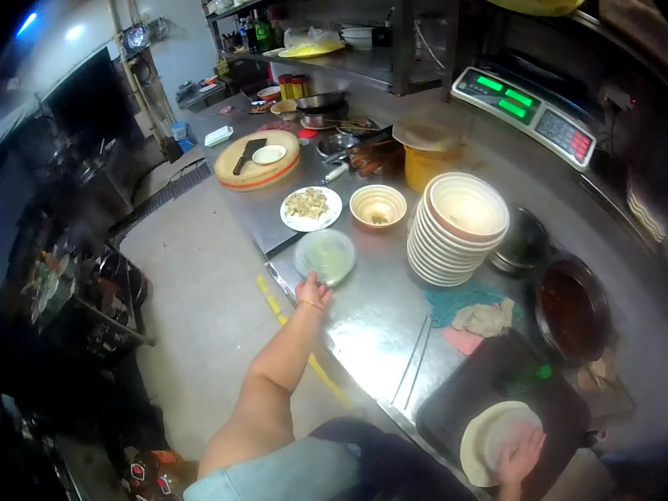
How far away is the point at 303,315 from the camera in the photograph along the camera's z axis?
512 millimetres

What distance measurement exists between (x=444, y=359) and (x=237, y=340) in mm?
1251

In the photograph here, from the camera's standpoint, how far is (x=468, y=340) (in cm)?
61.6

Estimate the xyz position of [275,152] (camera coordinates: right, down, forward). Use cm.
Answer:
(-25.4, -41.6, 101.8)

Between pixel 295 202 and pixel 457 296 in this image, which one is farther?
pixel 295 202

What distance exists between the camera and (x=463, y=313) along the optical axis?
63.5cm

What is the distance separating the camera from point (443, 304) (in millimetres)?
679

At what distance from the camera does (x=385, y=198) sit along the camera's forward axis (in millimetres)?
853

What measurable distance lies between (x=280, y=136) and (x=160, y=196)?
7.047ft

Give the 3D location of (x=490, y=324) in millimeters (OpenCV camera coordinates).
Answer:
(426, 205, 586)

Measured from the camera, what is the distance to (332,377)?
1.24 m

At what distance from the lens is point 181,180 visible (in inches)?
99.62

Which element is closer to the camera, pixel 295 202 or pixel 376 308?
pixel 376 308

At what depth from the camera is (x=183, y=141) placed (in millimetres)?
2759

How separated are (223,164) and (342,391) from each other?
1.25 m

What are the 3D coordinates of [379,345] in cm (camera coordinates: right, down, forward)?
(11.9, 25.3, 64.4)

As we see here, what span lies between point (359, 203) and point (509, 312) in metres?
0.60

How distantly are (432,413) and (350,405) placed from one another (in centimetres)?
78.9

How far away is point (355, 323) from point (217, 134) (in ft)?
4.20

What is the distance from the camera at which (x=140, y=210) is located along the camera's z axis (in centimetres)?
232.9

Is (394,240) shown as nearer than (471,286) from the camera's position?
No
